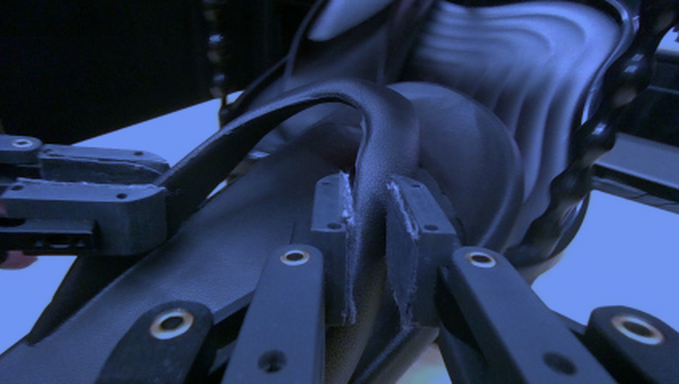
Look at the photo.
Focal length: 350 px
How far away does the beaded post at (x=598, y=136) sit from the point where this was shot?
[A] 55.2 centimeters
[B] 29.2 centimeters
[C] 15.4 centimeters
[C]
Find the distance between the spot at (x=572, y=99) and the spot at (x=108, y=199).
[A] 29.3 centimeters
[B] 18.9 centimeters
[A]
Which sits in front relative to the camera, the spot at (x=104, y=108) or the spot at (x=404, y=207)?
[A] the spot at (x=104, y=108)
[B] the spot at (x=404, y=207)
[B]
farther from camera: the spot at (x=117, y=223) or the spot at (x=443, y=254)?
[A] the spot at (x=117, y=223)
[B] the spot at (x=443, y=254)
[A]
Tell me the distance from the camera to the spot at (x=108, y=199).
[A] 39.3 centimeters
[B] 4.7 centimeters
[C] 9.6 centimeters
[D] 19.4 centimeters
[C]
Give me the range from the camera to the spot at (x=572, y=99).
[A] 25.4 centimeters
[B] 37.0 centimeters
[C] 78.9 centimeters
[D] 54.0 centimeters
[A]
